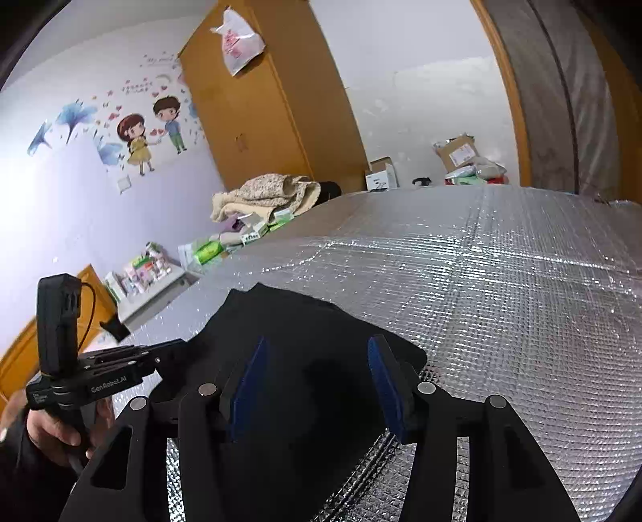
Query: I need the actual distance from pixel (409, 402) to pixel (398, 421), not the on-screen one. Give it in cm.
Result: 0.7 cm
Query: How far back from the lens is pixel (240, 169)?
A. 69.7 cm B. 138.6 cm C. 98.3 cm
Result: B
Query: Say the depth of pixel (287, 115).
A. 97.5 cm B. 61.3 cm
Result: A
Query: the depth at pixel (271, 409)?
A. 16.2 cm B. 4.7 cm C. 8.7 cm D. 30.2 cm
Result: A
Query: Guess how far pixel (113, 278) is from the lens.
A. 201.0 cm B. 285.0 cm C. 141.7 cm D. 99.9 cm
Result: D
Query: Measure how far pixel (203, 244) and pixel (287, 115) are from each other.
A. 131.9 cm B. 71.7 cm C. 242.5 cm
Result: B
Query: What is the depth value of pixel (409, 402)?
A. 10.7 cm B. 6.9 cm
Result: B
